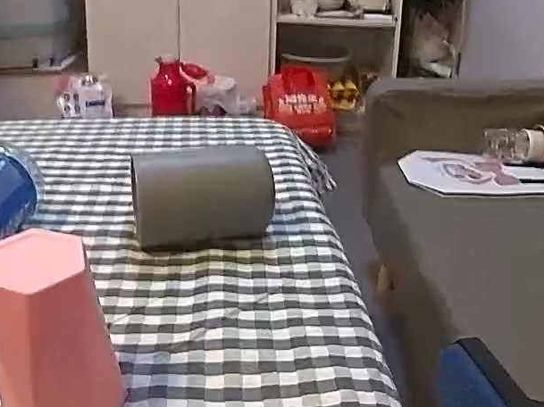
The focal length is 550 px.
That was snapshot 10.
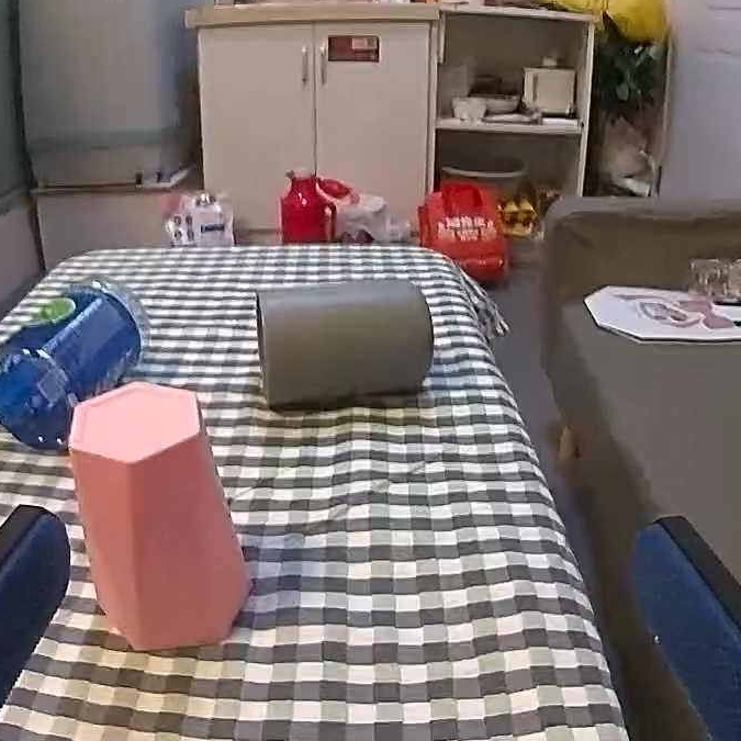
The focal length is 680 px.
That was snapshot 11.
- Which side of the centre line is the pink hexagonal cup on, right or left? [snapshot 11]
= left
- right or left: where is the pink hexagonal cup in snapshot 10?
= left
